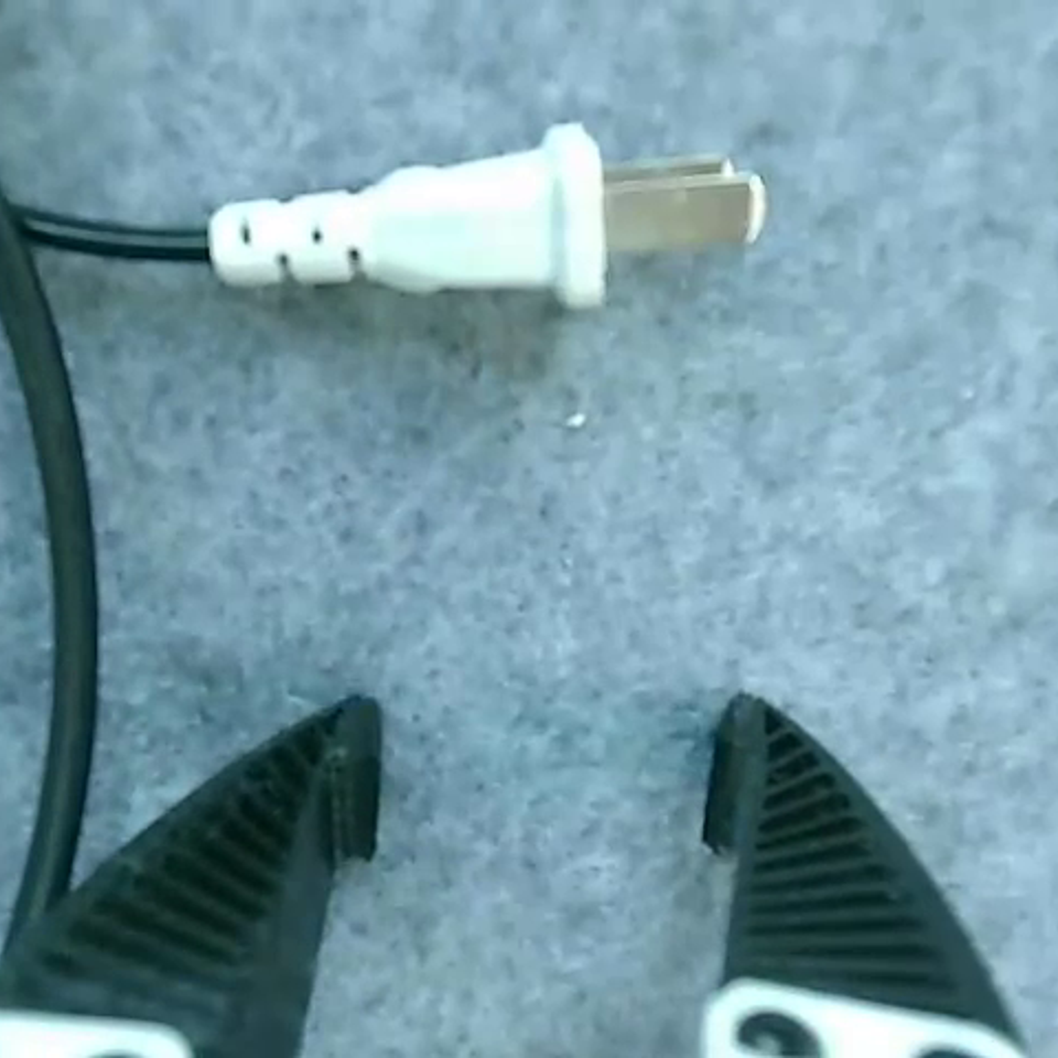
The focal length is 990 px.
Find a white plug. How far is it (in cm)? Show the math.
Pixel: (530, 219)
Endpoints: (300, 198), (760, 228)
Size in the image = sqrt((760 - 300)^2 + (228 - 198)^2) = 461 px
Real size ≈ 5.3 cm
Distance from the camera = focal length * real size / size in the image = 990 * 5.3 / 461 = 11.4 cm
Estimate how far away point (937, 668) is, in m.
0.139
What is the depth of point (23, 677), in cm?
13.3
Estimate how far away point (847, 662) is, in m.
0.138
